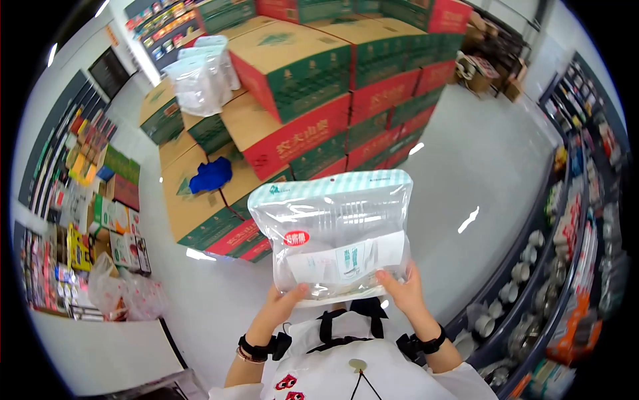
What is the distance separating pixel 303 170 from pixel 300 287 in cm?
55.2

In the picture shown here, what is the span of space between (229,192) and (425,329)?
712mm

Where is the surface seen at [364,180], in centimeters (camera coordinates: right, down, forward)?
(6.9, -3.9, 34.0)

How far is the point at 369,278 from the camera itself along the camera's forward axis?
0.331 metres

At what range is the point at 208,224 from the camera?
2.200ft

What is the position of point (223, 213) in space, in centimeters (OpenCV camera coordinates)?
(-36.8, 3.3, 69.2)

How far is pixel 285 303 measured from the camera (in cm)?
31.0

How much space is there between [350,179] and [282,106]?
0.997 ft

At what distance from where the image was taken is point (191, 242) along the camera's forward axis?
67.7 cm

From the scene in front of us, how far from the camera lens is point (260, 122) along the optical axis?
55.8cm

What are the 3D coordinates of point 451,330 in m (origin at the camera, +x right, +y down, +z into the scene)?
(0.908, 0.891, 1.033)

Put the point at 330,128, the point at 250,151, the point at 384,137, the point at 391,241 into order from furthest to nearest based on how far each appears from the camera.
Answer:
the point at 384,137 > the point at 330,128 > the point at 250,151 > the point at 391,241

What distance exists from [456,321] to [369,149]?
1337mm

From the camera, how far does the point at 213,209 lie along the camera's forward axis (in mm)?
665

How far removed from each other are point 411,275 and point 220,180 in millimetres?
673

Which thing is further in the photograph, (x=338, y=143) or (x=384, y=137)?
(x=384, y=137)

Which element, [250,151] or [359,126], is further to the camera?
[359,126]

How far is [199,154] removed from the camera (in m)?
0.728

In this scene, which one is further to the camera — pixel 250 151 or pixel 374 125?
pixel 374 125

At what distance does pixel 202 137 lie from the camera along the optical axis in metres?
0.646

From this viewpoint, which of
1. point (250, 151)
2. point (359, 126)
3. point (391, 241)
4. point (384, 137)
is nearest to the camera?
point (391, 241)

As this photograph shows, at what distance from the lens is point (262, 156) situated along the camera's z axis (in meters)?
0.592

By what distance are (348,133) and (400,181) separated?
514 mm
